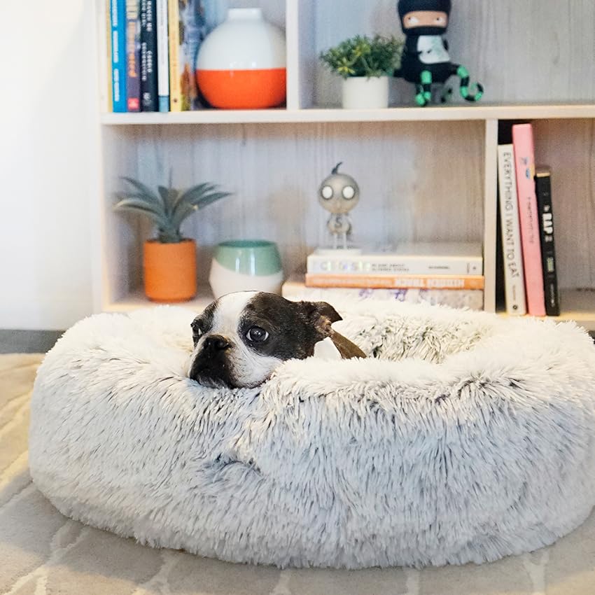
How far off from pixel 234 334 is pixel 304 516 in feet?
1.00

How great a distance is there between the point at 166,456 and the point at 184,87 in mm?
1005

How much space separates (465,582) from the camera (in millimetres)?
1106

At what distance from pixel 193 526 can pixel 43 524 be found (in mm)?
251

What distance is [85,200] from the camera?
7.54 ft

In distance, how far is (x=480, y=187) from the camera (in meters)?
2.13

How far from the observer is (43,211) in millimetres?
2318

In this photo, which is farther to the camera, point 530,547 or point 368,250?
point 368,250

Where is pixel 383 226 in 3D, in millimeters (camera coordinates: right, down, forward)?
(208, -171, 2180)

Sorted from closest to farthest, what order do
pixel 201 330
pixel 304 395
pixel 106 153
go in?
pixel 304 395
pixel 201 330
pixel 106 153

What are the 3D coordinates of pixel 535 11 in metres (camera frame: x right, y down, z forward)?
(0.54, -0.64, 2.04)

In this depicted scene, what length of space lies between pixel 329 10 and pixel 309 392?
123cm

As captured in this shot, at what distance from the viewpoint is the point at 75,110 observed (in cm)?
225

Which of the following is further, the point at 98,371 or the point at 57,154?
the point at 57,154

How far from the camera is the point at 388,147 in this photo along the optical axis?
2.15 metres

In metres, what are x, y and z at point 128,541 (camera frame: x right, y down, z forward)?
(-0.23, 0.33, 1.22)

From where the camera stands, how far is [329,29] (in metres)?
2.11

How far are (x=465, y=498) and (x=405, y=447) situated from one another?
10 cm

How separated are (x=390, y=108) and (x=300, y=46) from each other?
23 centimetres

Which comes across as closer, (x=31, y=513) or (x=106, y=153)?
(x=31, y=513)

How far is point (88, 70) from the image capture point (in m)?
1.90

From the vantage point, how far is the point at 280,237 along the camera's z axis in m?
2.23

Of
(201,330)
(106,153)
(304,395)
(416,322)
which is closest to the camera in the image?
(304,395)
